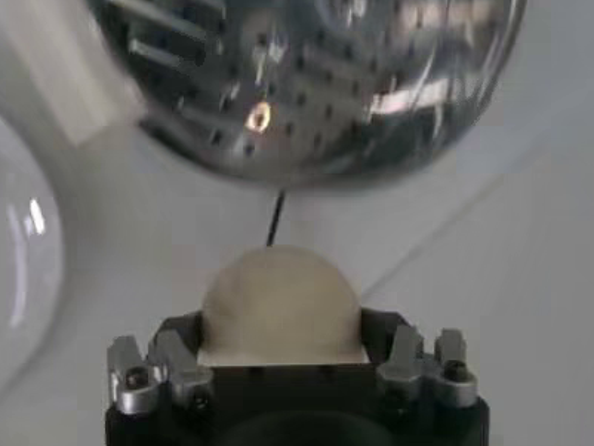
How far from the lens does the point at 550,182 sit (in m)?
0.702

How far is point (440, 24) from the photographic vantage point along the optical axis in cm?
35.1

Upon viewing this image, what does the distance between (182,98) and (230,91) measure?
0.032 metres

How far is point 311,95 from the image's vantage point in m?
0.335

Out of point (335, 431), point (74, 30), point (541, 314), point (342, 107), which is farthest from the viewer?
point (541, 314)

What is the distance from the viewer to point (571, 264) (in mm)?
752

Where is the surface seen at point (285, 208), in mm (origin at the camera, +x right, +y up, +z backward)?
(-14, 16, -532)

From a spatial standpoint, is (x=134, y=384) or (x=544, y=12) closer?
(x=134, y=384)

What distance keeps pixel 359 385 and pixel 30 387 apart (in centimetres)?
41.0

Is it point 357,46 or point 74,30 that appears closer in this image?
point 74,30

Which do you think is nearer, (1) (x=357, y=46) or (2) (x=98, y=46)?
(2) (x=98, y=46)

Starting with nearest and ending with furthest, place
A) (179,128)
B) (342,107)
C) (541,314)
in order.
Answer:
(179,128), (342,107), (541,314)

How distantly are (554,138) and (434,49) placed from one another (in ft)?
1.391

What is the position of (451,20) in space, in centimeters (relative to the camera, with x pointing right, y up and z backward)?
(10.8, 14.3, -34.9)

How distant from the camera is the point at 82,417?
18.65 inches

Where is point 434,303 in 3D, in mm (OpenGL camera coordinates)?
(178, -103, -649)

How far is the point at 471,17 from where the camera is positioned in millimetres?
341

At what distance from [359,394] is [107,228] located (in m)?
0.365

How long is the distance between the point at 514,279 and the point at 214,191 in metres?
0.456

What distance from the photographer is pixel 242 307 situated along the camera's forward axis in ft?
0.710

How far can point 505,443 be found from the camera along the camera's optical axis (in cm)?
75.9

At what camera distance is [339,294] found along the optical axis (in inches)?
8.98

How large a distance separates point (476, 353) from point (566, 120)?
0.345 meters
